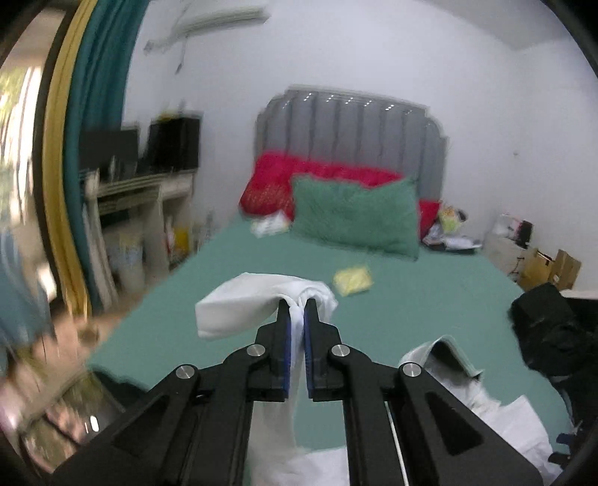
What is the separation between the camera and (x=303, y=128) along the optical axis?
4.861ft

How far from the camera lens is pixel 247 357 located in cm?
7.7

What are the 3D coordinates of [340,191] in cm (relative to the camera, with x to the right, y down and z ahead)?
(21.9, -25.9, 109.9)

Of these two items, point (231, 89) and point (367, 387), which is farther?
point (231, 89)

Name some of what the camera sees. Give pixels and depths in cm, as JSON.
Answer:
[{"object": "green bed", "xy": [429, 299], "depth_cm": 62.5}]

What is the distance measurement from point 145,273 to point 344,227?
127.6 cm

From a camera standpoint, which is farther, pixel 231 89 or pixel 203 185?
pixel 203 185

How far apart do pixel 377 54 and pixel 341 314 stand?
1.810 meters

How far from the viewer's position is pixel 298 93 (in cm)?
139.1

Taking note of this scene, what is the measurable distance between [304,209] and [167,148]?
113.6cm

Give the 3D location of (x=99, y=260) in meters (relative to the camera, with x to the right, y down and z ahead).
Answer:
(-1.115, 0.086, 0.959)

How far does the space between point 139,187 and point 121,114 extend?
72.3 centimetres

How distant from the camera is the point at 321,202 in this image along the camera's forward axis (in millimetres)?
1107

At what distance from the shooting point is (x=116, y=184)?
0.971 meters

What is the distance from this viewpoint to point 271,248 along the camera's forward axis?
0.931 metres

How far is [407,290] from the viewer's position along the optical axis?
0.675 metres

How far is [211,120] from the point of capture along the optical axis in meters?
1.524
